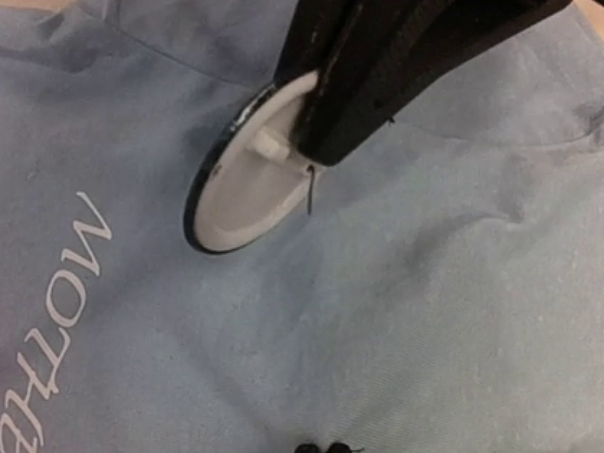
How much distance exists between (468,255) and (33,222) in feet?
0.412

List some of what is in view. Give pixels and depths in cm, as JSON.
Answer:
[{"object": "brooch", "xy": [235, 190], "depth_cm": 8.6}]

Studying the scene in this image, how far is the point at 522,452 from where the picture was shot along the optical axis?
0.118m

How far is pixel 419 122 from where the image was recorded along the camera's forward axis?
0.490 ft

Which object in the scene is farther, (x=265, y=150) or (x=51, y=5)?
(x=51, y=5)

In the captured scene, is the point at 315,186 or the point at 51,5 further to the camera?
the point at 51,5

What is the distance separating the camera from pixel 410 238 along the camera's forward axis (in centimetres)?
13.6

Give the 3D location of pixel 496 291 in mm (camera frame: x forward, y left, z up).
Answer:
(131, -53, -18)

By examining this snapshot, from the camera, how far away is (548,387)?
0.125 m

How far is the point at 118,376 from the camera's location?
12.2cm

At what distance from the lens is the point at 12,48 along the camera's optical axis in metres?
0.156

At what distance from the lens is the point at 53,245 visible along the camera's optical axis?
13.5 cm

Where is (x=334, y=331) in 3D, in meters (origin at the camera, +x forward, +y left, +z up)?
(0.128, -0.008, -0.027)

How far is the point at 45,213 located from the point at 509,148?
14.2cm

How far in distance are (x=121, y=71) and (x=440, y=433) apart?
144 millimetres

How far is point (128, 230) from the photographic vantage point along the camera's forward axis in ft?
0.446

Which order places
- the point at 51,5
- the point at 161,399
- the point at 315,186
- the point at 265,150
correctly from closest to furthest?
the point at 265,150 → the point at 161,399 → the point at 315,186 → the point at 51,5

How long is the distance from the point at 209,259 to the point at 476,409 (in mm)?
81
